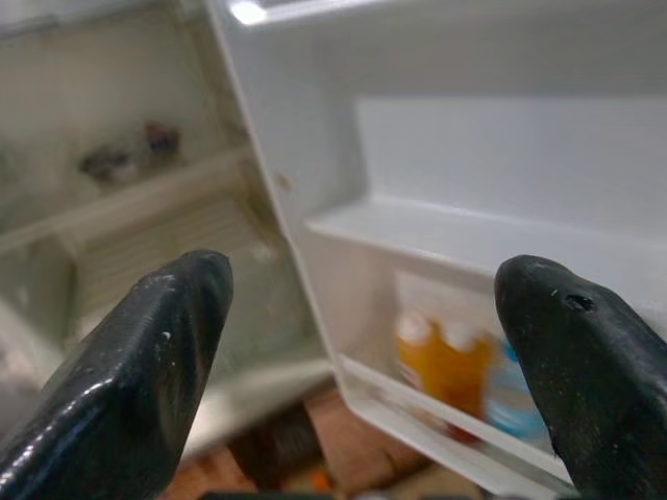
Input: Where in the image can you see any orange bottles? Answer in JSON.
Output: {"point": [442, 360]}
